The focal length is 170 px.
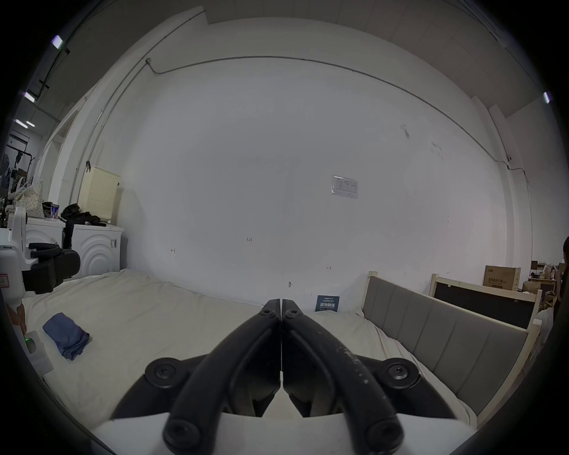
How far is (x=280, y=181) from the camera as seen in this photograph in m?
1.25

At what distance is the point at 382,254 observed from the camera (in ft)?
4.03

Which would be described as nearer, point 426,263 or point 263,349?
point 263,349

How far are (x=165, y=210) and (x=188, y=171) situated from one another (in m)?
0.39

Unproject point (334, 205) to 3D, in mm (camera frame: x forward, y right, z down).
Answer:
(1248, 383, -175)

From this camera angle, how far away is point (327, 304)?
118.3 cm

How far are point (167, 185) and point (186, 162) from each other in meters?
0.26

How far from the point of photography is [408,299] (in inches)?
25.48

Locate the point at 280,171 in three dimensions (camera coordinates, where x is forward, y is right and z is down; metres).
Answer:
(1.253, -0.031, -0.432)

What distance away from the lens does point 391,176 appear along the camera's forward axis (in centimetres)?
128.3

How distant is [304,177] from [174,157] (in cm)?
119.6

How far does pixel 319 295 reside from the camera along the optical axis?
1.19 meters

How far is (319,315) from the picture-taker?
1036 millimetres

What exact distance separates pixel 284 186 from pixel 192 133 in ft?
3.38

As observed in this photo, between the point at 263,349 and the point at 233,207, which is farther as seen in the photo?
the point at 233,207

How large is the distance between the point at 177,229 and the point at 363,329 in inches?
60.17

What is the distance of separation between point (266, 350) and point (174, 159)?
1.69 meters

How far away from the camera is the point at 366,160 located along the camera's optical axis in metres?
1.28

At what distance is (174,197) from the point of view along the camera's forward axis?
48.35 inches

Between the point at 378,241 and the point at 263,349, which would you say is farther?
the point at 378,241

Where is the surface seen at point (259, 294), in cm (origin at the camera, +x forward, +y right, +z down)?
(117.8, -18.8, 49.4)
